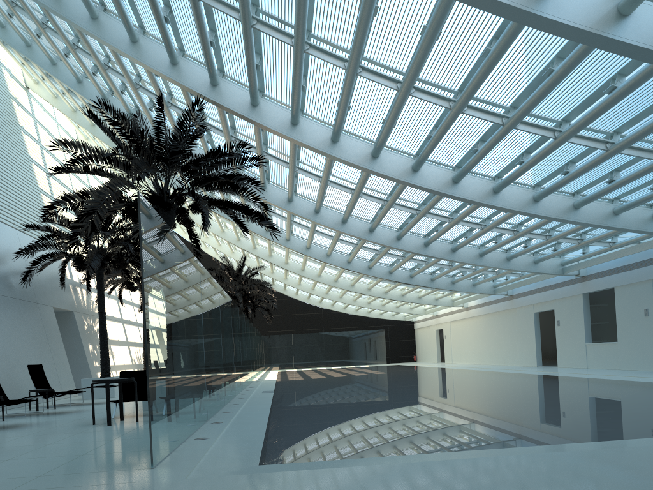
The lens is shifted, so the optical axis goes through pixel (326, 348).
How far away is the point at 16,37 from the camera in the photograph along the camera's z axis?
17668 mm

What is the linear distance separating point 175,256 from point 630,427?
19.3ft

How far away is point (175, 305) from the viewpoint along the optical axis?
6.88 m

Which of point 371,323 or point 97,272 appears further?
point 371,323

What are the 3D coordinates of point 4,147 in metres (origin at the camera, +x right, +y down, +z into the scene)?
(-11.22, -7.02, 19.40)

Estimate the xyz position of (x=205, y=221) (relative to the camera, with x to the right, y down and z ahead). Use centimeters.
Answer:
(-239, -252, 1100)

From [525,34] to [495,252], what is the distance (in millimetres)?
20363

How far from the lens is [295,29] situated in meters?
8.75

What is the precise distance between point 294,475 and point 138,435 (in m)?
4.00

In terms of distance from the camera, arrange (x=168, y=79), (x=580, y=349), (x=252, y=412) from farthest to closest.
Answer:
(x=580, y=349), (x=168, y=79), (x=252, y=412)

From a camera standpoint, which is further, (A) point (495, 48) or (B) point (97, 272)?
(B) point (97, 272)

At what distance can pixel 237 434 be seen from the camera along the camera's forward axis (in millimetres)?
7534

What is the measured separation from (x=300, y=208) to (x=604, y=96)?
16.0m

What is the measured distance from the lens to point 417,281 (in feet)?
81.3

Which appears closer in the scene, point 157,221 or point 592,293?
point 157,221

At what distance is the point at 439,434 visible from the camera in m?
6.69

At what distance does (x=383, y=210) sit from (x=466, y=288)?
1021 cm

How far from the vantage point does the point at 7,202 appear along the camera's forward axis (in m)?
18.3

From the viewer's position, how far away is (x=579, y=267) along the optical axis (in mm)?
17942

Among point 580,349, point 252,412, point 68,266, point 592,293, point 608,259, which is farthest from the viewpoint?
point 68,266

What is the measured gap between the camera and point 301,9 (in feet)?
26.8

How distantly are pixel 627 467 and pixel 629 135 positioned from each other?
7.13m

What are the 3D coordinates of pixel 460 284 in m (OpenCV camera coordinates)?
(6.00, -2.88, 24.96)
